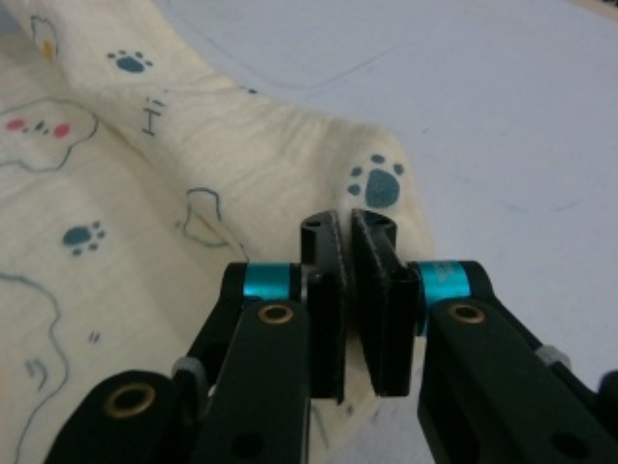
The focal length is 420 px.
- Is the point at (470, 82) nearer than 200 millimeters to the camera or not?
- no
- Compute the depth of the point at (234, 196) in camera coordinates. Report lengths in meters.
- Its depth is about 0.126 meters.
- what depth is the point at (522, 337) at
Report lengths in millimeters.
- It's roughly 67 millimeters from the lens.
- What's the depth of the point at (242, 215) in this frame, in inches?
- I'd say 4.8 inches.
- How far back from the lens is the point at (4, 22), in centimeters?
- I'd say 25.3 centimeters.
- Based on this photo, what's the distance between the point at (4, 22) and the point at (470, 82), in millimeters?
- Roughly 283 millimeters in a straight line.
